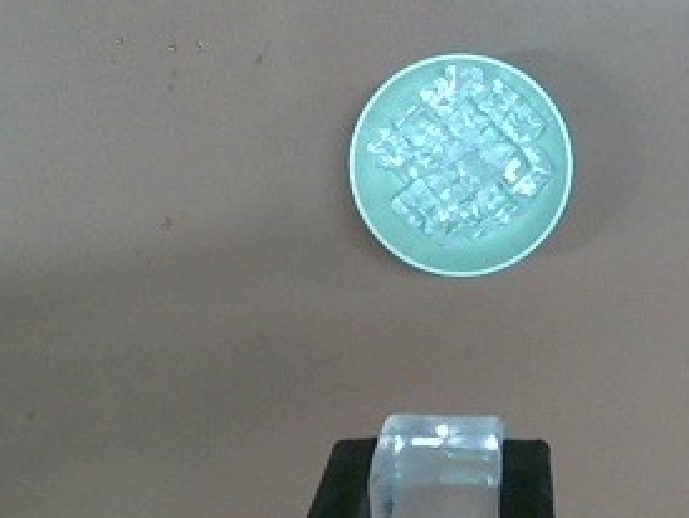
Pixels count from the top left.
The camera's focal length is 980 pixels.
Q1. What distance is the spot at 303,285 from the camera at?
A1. Roughly 664 mm.

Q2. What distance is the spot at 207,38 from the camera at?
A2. Roughly 640 mm.

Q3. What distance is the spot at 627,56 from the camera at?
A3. Roughly 594 mm.

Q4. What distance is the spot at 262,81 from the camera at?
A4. Roughly 640 mm.

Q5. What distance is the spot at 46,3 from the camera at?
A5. Roughly 654 mm.

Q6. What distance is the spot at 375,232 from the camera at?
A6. Roughly 603 mm.

